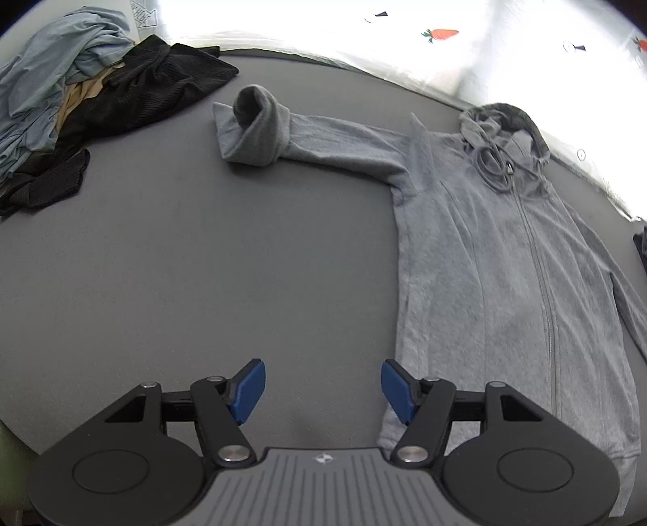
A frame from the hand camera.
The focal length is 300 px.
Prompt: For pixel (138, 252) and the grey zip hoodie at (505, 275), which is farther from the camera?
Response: grey zip hoodie at (505, 275)

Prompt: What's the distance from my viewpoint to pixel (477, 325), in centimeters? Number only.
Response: 24.2

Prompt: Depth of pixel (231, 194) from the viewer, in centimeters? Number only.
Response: 28.3

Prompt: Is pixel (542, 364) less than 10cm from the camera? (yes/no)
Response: No.

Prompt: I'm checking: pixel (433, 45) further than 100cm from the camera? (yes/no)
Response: No.

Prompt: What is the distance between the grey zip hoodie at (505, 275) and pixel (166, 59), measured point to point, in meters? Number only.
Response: 0.606

